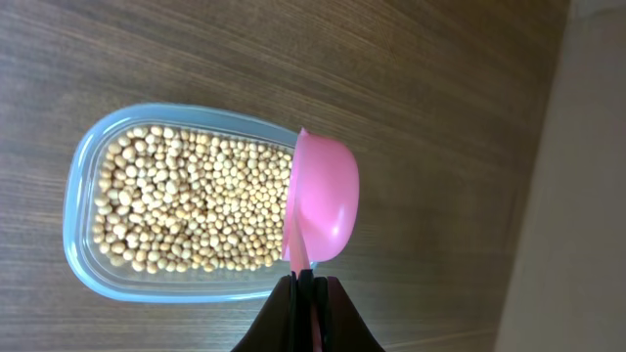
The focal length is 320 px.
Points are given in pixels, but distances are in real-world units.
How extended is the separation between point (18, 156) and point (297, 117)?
0.206 metres

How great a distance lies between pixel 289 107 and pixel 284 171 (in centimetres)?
7.3

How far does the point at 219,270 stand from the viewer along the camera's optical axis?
0.745ft

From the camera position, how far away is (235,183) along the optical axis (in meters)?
0.233

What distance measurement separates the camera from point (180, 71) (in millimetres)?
245

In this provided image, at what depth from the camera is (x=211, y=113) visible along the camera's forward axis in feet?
0.639

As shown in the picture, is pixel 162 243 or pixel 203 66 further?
pixel 203 66

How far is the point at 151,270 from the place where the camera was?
0.660 feet

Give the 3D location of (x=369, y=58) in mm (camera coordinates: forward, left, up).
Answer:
(322, -60, 119)

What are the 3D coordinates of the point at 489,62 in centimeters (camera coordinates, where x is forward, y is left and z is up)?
(40.5, -23.1, 14.6)

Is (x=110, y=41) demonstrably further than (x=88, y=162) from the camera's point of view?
Yes

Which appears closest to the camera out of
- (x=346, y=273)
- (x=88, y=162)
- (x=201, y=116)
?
(x=88, y=162)

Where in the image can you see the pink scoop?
(328, 200)

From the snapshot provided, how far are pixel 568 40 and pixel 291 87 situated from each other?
0.455 metres

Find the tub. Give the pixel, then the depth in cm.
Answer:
(78,197), 16.8 cm

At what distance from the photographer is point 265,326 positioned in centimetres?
6.3

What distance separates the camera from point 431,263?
15.83 inches

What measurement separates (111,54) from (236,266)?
17.7 centimetres

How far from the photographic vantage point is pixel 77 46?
0.215m
